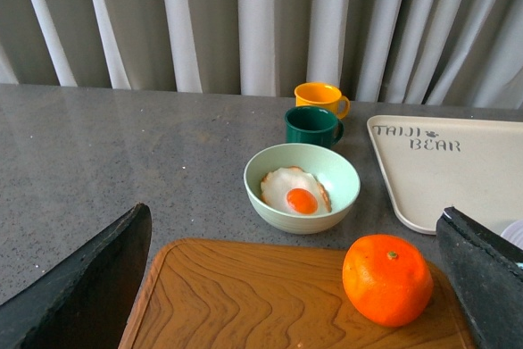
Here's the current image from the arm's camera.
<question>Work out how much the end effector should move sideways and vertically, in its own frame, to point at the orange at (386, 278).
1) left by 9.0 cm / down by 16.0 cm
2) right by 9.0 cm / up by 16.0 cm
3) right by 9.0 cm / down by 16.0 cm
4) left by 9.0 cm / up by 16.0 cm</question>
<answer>3) right by 9.0 cm / down by 16.0 cm</answer>
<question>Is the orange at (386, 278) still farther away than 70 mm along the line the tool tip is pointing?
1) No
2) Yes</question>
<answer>2) Yes</answer>
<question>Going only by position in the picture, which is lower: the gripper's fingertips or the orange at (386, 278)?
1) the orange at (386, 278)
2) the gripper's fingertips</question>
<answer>1) the orange at (386, 278)</answer>
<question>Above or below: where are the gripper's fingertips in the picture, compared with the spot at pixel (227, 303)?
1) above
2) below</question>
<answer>1) above</answer>
